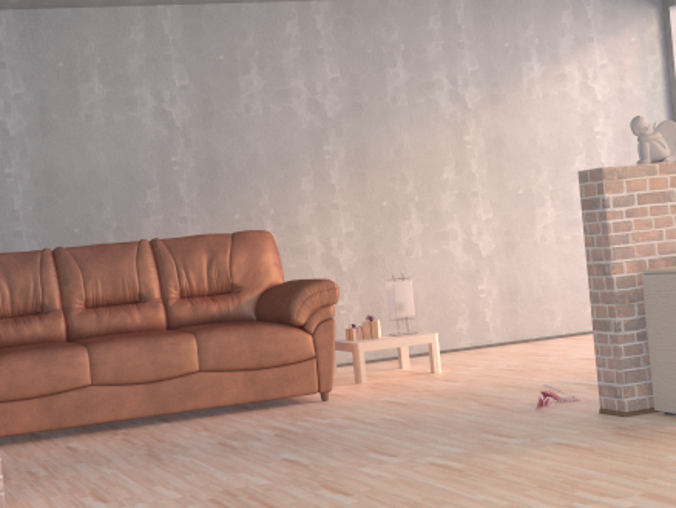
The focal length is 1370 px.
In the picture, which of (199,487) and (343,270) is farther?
(343,270)

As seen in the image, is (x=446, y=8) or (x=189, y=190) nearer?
(x=189, y=190)

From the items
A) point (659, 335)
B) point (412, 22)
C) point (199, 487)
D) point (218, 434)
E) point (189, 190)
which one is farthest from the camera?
point (412, 22)

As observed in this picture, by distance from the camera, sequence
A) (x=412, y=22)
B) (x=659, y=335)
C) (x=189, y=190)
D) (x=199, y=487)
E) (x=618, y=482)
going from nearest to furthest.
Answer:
(x=618, y=482), (x=199, y=487), (x=659, y=335), (x=189, y=190), (x=412, y=22)

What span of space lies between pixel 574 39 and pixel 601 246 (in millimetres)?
4401

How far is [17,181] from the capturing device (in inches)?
335

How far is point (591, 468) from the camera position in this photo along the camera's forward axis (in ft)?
15.3

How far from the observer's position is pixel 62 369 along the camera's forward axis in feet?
22.4

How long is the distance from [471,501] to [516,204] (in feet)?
18.3

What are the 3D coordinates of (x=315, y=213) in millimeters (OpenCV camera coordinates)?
(-149, -270, 9183)

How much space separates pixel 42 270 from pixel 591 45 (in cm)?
452

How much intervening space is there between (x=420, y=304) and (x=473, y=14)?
2079 mm

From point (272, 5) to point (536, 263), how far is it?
2.61 meters

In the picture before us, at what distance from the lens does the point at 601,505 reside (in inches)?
160

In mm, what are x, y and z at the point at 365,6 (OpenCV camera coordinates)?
(185, -1687, 9339)

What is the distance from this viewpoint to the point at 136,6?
8.79 m

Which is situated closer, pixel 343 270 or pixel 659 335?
pixel 659 335

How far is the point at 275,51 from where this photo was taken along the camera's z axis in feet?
29.9

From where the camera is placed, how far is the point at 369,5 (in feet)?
30.7

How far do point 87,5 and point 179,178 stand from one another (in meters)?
1.23

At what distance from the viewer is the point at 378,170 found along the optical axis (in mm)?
9345

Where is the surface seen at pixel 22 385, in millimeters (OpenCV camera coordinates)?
(-1553, 645, 6759)

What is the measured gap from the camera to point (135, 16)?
8.79m
